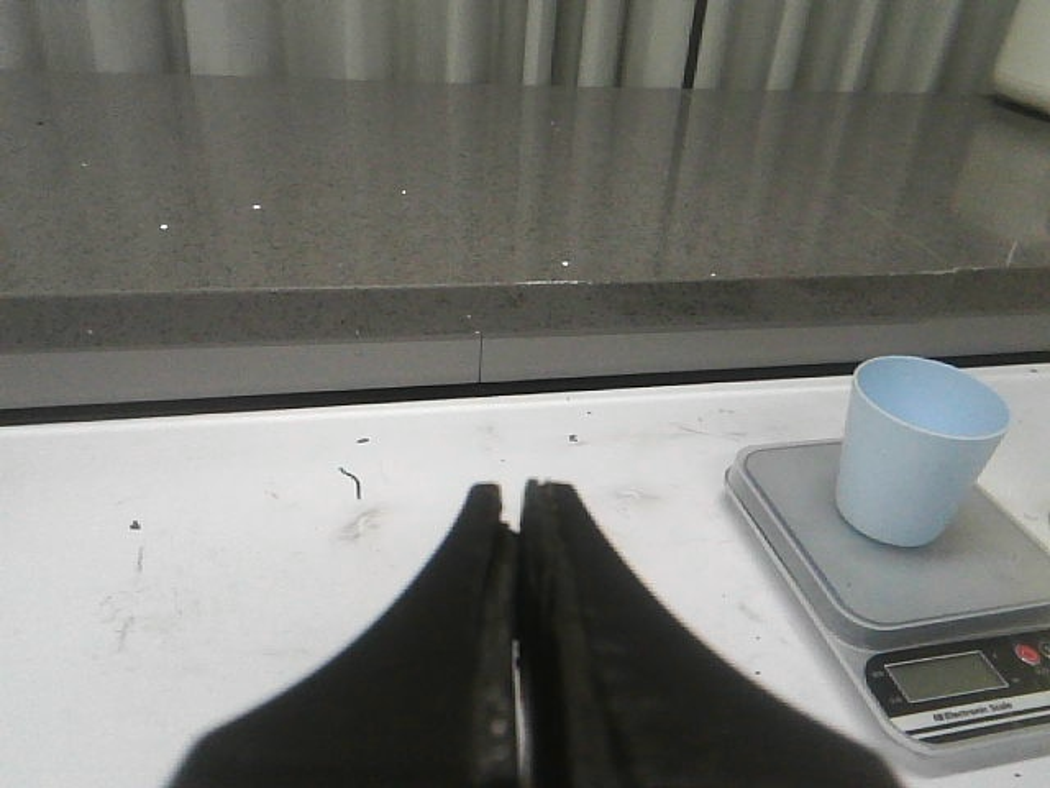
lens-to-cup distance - 15.5 inches
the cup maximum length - 3.9 inches
